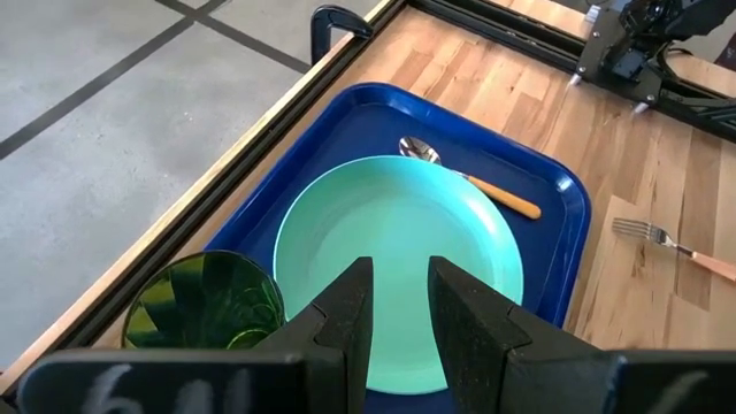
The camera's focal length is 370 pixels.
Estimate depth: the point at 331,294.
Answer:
Around 0.078 metres
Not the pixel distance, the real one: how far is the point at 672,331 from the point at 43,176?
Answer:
Around 1.878 metres
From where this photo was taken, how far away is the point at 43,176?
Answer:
Around 1.396 metres
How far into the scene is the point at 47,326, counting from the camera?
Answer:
Around 1.138 metres
